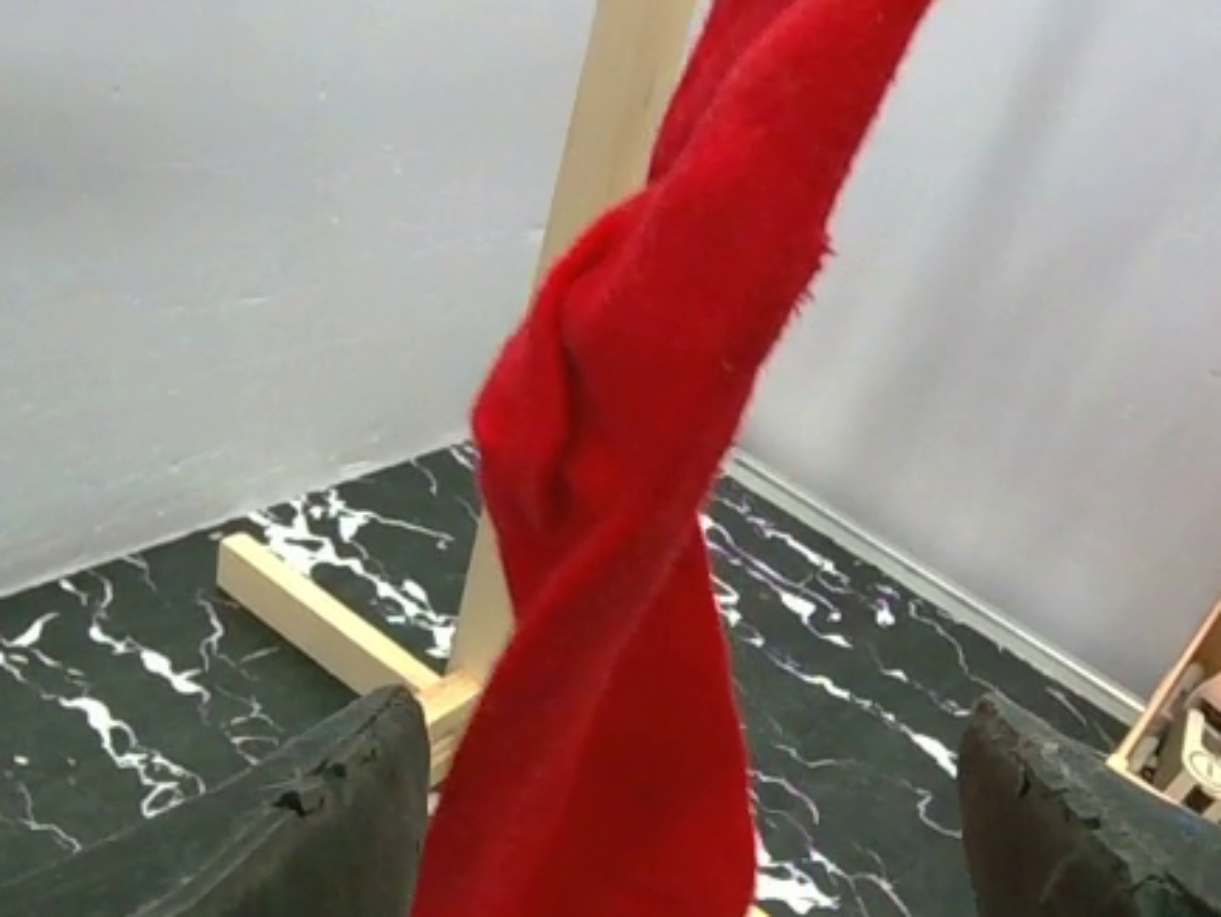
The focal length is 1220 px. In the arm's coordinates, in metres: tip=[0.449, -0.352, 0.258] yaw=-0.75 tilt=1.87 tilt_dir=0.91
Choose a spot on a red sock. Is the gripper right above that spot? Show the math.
Red sock: pixel (586, 881)
Where the gripper would land: (689, 716)
Gap right in the picture ≈ -0.005 m
Gap up in the picture ≈ 0.002 m
Picture right, in the arm's axes = (cos(yaw), sin(yaw)) = (cos(-0.75), sin(-0.75)) = (0.732, -0.682)
Picture up, in the arm's axes = (-sin(yaw), cos(yaw)) = (0.682, 0.732)
Move = gap right * picture right + gap up * picture up = -0.005 * (0.732, -0.682) + 0.002 * (0.682, 0.732) = (-0.002, 0.005) m
New position = tip + move = (0.449, -0.352) + (-0.002, 0.005) = (0.447, -0.347) m
Length of the move = sqrt((-0.002)^2 + 0.005^2) = 0.005 m
Lined up (within 0.02 m)? 0.005 < 0.02, so yes
